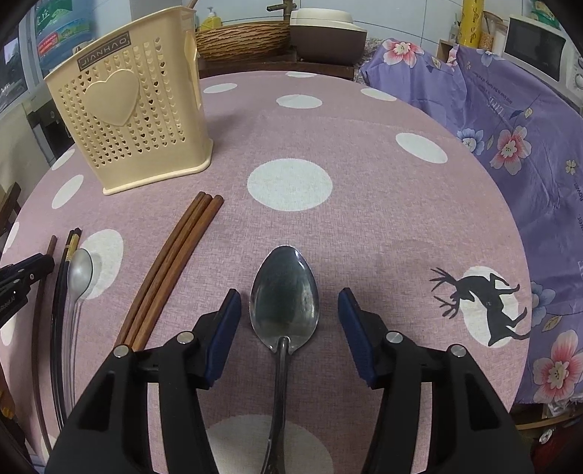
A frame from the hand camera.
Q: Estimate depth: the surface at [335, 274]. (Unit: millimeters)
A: Approximately 138 mm.
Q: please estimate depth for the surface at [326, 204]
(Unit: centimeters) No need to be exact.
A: That's 17 cm.
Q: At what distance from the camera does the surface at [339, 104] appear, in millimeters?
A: Somewhere near 304 mm.
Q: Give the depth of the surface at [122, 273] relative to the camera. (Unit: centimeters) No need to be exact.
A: That's 13 cm.
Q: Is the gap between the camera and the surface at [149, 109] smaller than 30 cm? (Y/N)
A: Y
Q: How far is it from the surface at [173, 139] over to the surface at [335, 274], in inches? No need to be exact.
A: 7 in
